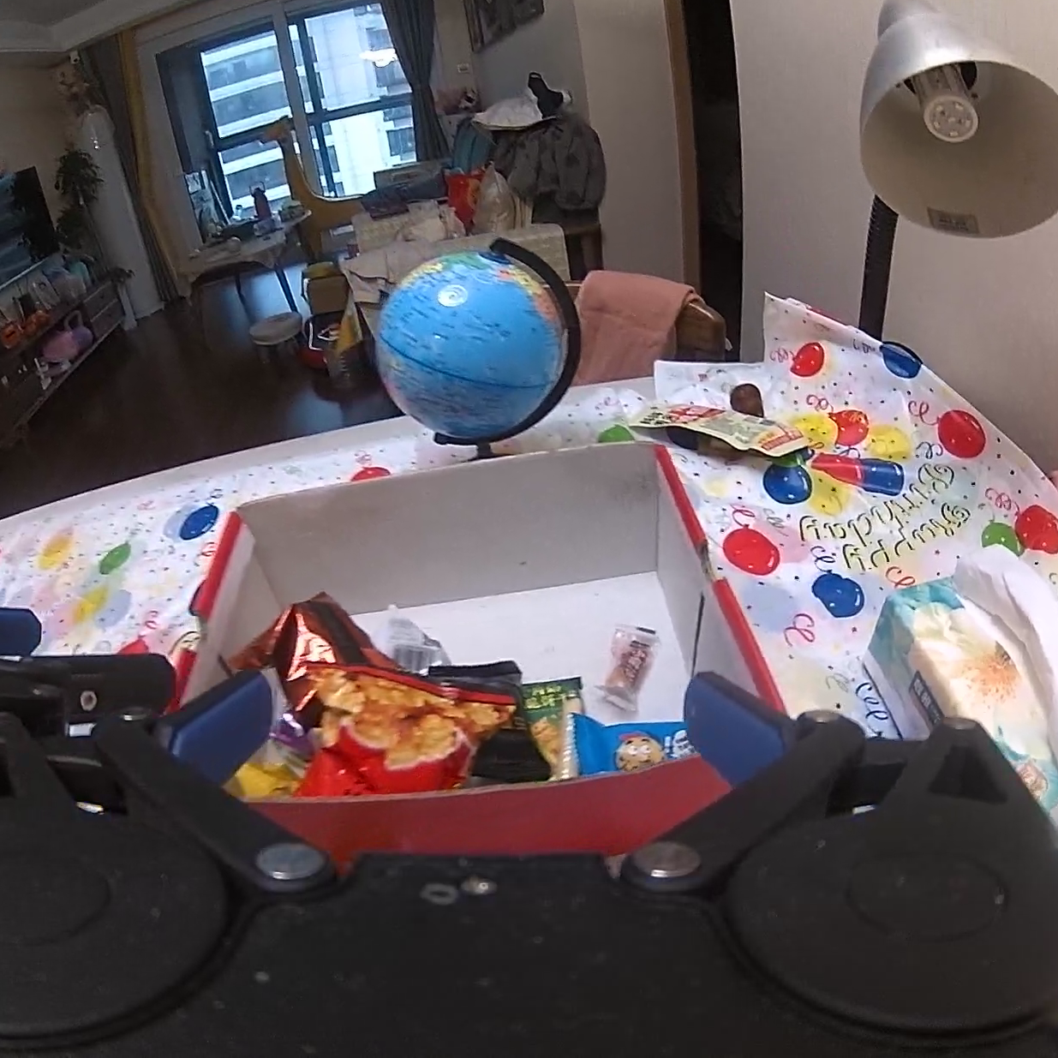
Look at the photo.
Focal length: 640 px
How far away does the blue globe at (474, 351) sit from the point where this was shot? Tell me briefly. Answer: The estimated depth of the blue globe at (474, 351) from the camera is 40.0cm.
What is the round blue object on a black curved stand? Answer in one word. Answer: Globe
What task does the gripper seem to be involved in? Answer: It seems to be picking up or putting away packaged snacks in an open box.
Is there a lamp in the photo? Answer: Yes, there is.
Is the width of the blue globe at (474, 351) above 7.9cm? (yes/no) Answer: yes
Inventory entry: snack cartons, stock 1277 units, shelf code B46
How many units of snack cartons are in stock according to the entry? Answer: 1277 units
